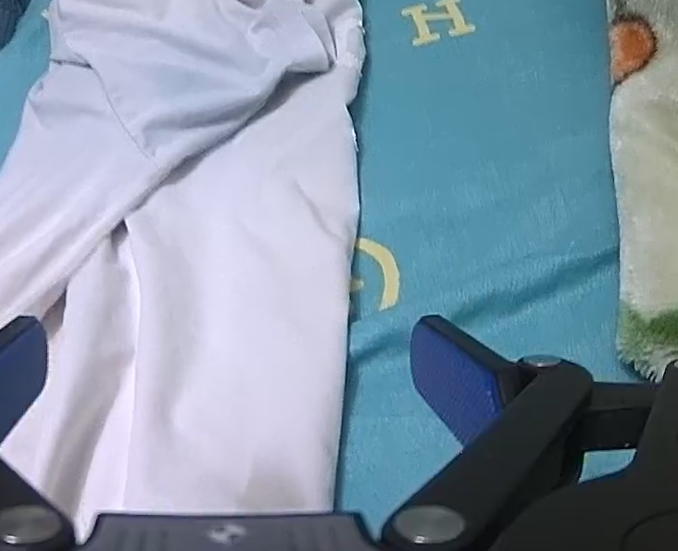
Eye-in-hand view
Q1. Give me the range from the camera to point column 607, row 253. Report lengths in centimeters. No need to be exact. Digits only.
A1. 29

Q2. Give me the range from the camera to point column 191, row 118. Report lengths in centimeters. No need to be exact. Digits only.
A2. 38

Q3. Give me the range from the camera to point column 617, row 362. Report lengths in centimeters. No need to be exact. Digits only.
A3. 26

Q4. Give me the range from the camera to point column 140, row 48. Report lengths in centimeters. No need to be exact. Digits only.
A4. 40

